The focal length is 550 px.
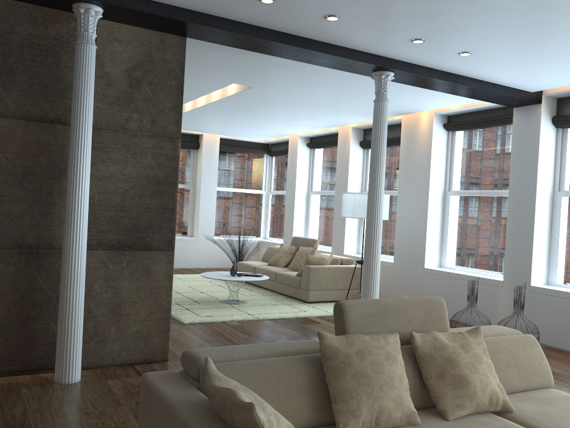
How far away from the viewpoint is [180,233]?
12.3 meters

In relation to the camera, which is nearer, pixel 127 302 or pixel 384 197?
pixel 127 302

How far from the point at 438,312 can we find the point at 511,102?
436cm

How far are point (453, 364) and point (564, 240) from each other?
452 centimetres

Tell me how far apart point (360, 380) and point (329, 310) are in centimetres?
523

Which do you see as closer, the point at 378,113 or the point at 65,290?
the point at 65,290

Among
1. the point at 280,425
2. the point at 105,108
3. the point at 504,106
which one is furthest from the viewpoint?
the point at 504,106

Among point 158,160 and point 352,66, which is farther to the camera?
point 352,66

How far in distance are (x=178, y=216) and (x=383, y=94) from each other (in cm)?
757

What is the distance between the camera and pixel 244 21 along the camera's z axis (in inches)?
183

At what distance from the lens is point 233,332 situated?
621cm

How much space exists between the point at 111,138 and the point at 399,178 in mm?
5382

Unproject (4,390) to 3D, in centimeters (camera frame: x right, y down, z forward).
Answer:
(-204, 128, 394)

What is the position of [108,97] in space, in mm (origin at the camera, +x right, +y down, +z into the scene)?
(-1475, -974, 4539)

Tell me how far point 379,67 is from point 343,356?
11.7 ft

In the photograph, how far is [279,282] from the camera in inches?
358

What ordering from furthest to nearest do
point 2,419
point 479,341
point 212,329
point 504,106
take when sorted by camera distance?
point 504,106, point 212,329, point 2,419, point 479,341

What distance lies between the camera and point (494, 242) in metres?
7.59

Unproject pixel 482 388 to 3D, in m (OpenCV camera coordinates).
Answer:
(1.06, 0.93, 2.93)

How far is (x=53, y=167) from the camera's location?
4.35 metres

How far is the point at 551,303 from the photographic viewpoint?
6452mm

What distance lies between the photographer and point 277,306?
7.89 meters

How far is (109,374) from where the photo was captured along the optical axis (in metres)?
4.45
